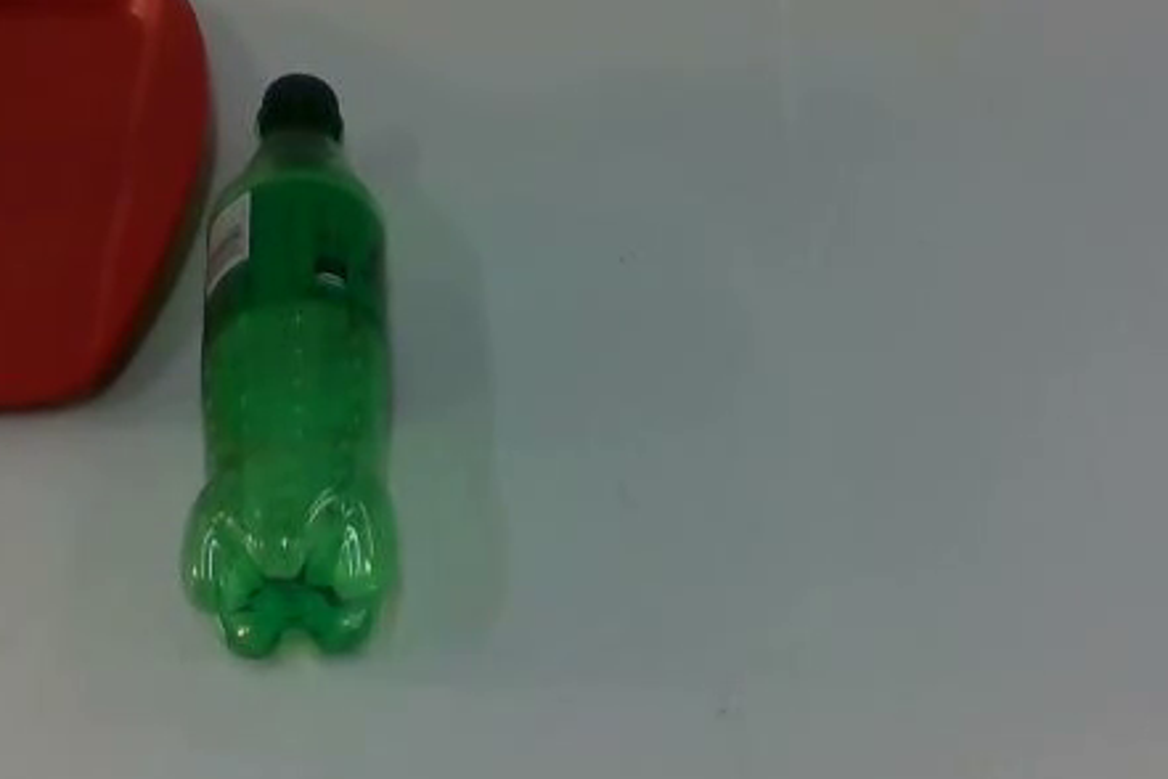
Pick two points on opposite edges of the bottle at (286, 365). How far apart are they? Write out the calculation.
Actual size ~ 5.7 cm
Edges: (202, 365), (388, 365)
Size in the image = 388 - 202 = 186 px
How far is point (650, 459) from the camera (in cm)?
52.6
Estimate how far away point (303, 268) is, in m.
0.503
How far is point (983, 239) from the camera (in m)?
0.587
